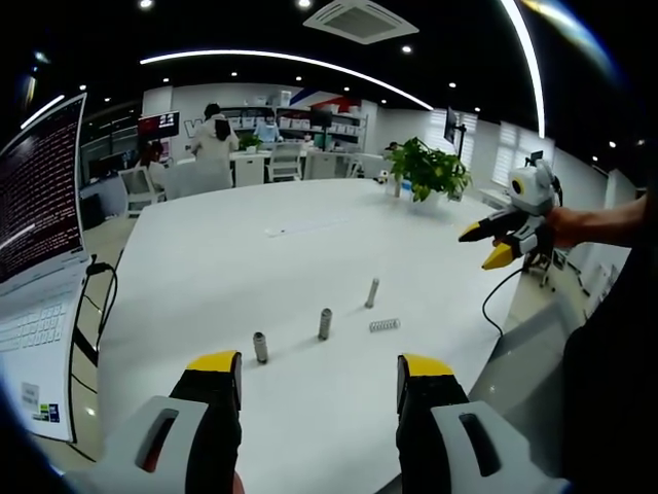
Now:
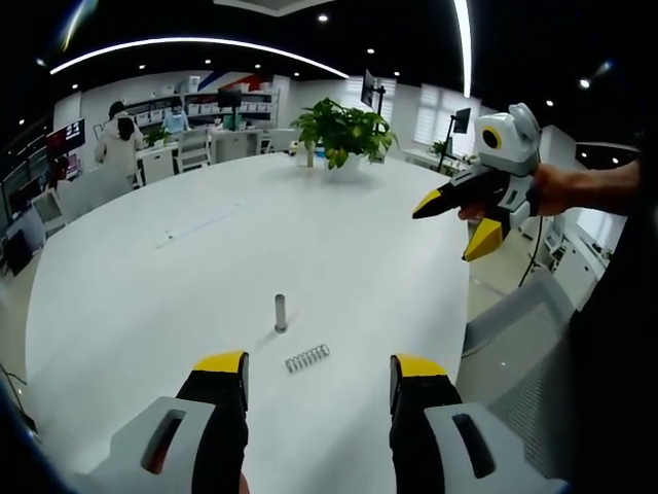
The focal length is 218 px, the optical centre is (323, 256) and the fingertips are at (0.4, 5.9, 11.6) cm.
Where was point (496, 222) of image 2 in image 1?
[507, 246]
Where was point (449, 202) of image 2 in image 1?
[486, 232]
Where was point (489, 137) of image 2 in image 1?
[516, 185]
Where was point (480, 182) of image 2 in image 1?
[510, 219]
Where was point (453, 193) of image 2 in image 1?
[490, 226]
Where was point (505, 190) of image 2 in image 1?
[522, 225]
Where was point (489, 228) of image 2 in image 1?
[502, 249]
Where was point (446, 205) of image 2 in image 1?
[483, 234]
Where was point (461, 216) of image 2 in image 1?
[494, 244]
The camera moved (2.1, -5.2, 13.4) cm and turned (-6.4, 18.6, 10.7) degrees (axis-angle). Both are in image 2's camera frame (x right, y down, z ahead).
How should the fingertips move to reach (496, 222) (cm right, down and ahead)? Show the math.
In image 1: (507, 246)
Lens distortion: too large to triangulate
Depth by eye ≈ 15.2 cm
Right of the camera ≈ 15.8 cm
Down from the camera ≈ -3.1 cm
From the fingertips = (right, down, depth) - fingertips = (15.8, -3.1, 15.2) - (0.4, 5.9, 11.6) = (15.4, -9.0, 3.6) cm
Between the fingers? no
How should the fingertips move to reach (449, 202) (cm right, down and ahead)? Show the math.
In image 1: (486, 232)
Lens distortion: too large to triangulate
Depth by eye ≈ 23.5 cm
Right of the camera ≈ 15.9 cm
Down from the camera ≈ -6.9 cm
From the fingertips = (right, down, depth) - fingertips = (15.9, -6.9, 23.5) - (0.4, 5.9, 11.6) = (15.5, -12.8, 11.9) cm
Between the fingers? no
